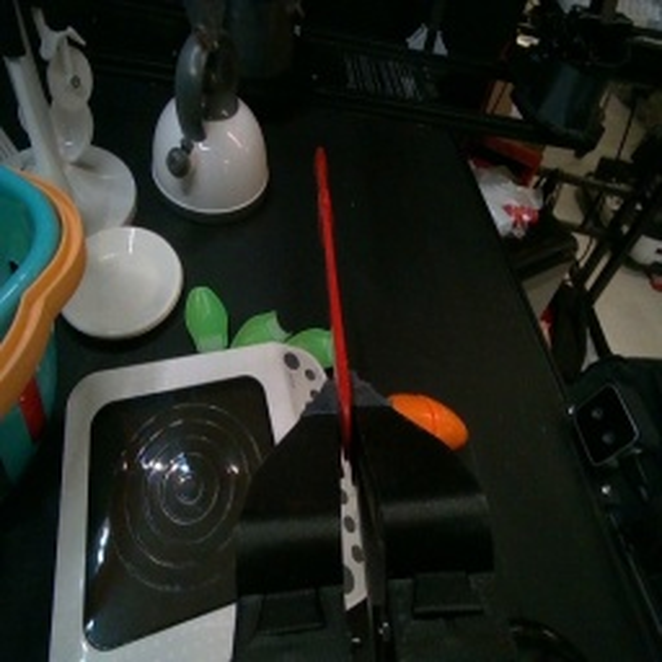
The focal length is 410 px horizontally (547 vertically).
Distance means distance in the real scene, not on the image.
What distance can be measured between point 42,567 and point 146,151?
12.87 inches

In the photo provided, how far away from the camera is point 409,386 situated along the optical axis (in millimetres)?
351

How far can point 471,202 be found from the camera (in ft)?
1.659

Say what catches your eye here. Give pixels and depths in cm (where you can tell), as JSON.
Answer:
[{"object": "kitchen scale", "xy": [169, 495], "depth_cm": 23.6}, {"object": "knife", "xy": [332, 314]}]

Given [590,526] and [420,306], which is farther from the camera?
[420,306]

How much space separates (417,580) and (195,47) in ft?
1.213

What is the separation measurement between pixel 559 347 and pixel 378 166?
1.070m

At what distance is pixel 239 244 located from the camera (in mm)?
397

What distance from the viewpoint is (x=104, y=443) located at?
24.4 cm

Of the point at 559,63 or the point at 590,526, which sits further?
the point at 559,63

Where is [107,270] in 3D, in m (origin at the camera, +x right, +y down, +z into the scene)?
(-0.191, -0.040, 0.342)

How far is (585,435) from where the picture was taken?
0.340 m

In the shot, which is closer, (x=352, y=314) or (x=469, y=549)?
(x=469, y=549)

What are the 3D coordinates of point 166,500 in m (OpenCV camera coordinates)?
(-0.096, 0.073, 0.235)

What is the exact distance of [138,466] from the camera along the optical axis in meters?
0.241

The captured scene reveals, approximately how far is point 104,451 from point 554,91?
2.193 feet

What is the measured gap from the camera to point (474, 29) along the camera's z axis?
686 mm

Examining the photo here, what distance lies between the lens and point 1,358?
0.501 feet
